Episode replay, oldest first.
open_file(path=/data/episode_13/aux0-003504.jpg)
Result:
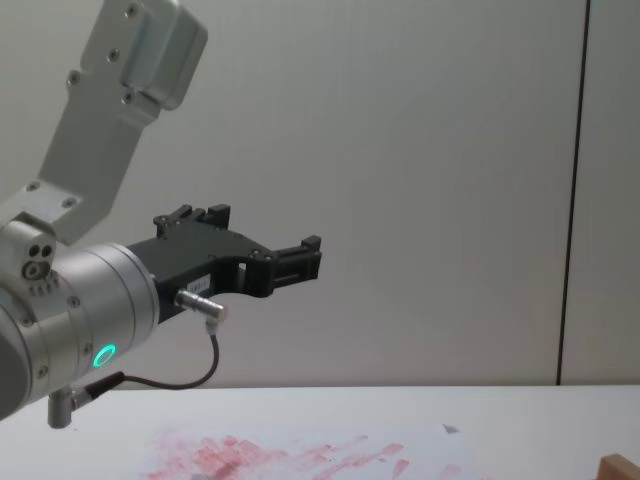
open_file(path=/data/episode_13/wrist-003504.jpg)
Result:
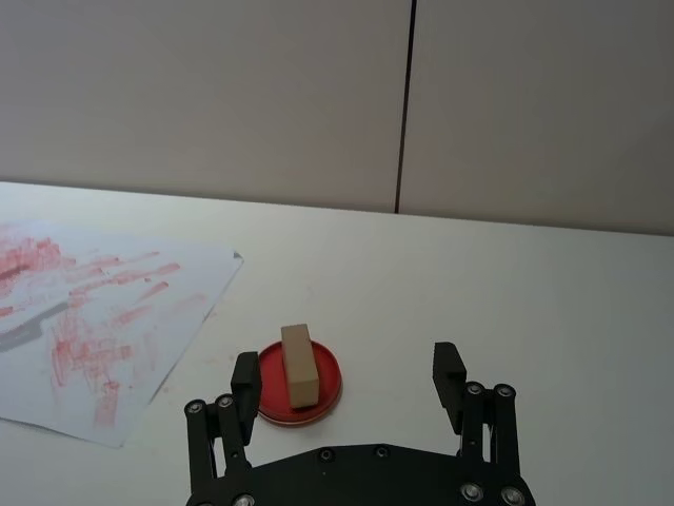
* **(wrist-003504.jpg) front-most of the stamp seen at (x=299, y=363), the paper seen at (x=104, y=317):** the stamp
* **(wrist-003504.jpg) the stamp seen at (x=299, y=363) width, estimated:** 1.9 cm
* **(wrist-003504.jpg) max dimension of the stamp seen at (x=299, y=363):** 5.3 cm
